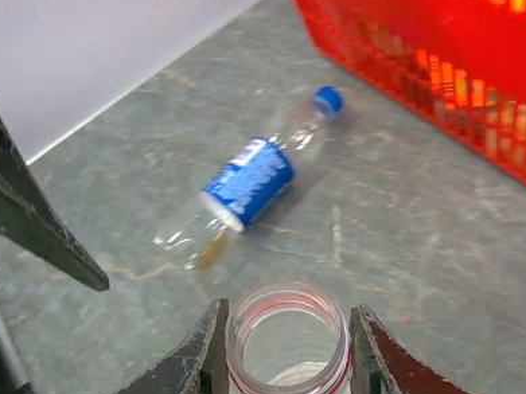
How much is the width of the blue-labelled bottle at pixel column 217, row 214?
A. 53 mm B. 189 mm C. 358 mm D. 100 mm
A
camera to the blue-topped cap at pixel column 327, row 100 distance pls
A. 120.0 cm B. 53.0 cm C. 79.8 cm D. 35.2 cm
B
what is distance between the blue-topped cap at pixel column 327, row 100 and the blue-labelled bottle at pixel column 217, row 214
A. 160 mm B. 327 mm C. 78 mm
A
